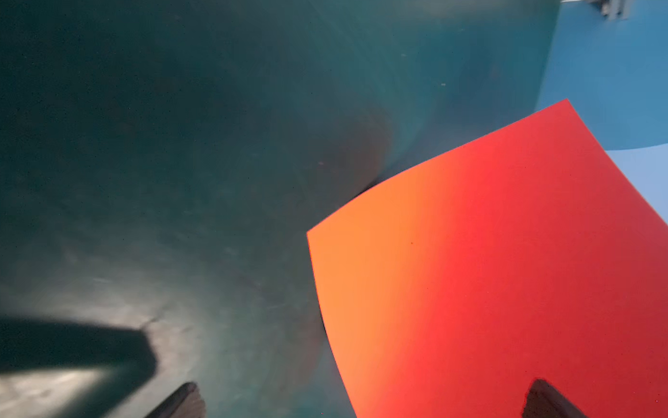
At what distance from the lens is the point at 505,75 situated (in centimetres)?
32.9

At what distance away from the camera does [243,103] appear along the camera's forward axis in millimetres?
104

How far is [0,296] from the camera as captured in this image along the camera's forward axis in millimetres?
74

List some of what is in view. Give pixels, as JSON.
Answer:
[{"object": "paper", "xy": [532, 291]}]

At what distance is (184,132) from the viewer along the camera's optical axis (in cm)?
9.3

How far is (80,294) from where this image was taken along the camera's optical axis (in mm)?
85

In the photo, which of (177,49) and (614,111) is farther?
(614,111)

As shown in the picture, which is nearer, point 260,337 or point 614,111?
point 260,337

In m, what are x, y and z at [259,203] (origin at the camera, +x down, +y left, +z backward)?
(-0.002, 0.026, -0.119)

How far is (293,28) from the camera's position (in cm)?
11.2

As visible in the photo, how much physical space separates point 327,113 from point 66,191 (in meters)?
0.09

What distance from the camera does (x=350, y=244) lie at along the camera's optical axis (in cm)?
15.3

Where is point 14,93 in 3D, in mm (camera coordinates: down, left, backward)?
(-21, 61, -68)

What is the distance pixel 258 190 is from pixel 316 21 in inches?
2.45

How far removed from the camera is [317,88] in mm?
126

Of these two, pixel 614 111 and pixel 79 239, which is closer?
pixel 79 239

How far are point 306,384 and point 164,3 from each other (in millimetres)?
160
